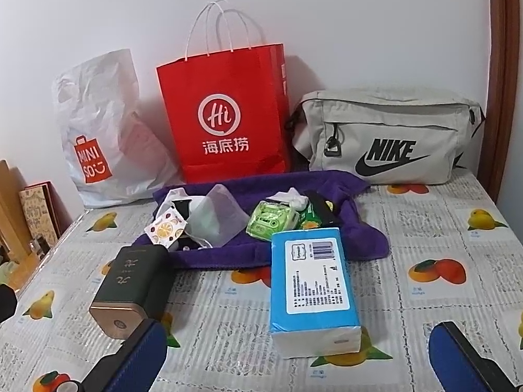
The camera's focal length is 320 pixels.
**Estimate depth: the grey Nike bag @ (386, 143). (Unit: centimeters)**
Depth: 56.7cm.

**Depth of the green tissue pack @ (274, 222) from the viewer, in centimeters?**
Around 45.7cm.

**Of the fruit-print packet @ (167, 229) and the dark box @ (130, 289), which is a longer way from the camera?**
The fruit-print packet is further away.

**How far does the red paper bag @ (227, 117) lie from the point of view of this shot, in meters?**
0.576m, roughly.

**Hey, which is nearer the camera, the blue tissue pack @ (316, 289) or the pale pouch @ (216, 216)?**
Closer: the blue tissue pack

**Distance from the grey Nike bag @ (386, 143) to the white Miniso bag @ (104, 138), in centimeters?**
Looks like 54.0cm.

